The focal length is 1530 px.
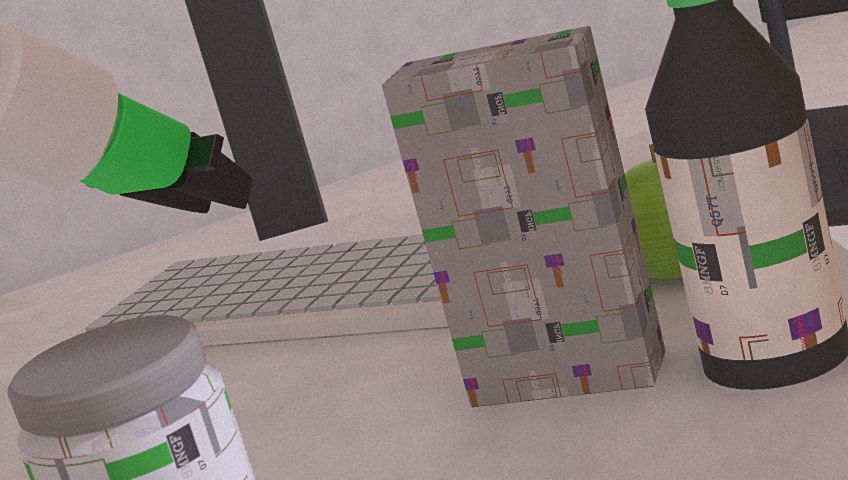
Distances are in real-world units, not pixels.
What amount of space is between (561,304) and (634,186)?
129 mm

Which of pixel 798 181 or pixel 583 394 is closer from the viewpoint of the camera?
pixel 798 181

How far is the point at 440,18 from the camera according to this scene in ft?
14.534

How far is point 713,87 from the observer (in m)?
0.656

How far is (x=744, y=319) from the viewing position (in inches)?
26.92

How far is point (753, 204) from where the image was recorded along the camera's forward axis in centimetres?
66.4

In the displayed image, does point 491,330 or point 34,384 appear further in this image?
point 491,330

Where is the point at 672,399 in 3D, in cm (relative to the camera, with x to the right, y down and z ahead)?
(11.5, 7.4, 70.8)

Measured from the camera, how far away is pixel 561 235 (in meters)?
0.710

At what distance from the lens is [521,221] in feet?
2.341

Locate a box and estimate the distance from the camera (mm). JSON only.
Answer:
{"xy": [528, 219], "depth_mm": 712}

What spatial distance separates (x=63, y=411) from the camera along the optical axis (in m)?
0.493

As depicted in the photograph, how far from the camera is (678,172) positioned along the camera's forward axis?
675 mm

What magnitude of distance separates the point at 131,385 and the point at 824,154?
1.655m

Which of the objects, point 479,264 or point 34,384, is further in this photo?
point 479,264

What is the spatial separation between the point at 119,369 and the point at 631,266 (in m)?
0.293

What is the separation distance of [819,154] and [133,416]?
165.7 cm

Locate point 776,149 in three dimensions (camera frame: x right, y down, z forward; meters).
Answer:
(0.152, -0.039, 0.660)
